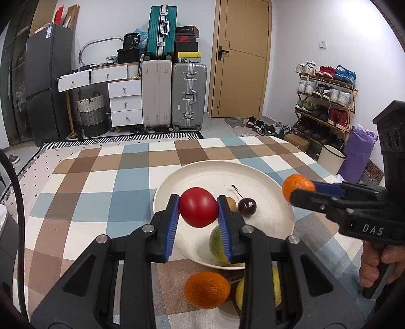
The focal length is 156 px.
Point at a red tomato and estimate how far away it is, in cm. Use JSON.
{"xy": [198, 210], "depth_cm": 10.1}
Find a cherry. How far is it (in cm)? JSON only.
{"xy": [247, 206], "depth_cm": 19.2}
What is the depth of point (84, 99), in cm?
116.4
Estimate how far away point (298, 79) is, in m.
1.484
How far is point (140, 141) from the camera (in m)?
1.389
